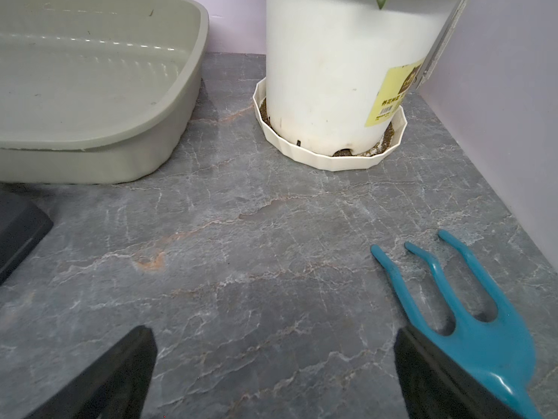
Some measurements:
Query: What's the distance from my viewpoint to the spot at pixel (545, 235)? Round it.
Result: The spot at pixel (545, 235) sits about 26 cm away.
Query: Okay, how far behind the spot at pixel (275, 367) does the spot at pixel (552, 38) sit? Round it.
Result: Depth difference is 11 cm.
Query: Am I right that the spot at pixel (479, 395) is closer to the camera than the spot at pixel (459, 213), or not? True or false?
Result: True.
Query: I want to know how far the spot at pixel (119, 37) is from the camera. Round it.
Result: 32 cm, roughly.
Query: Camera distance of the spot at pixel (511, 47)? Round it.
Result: That's 30 cm.
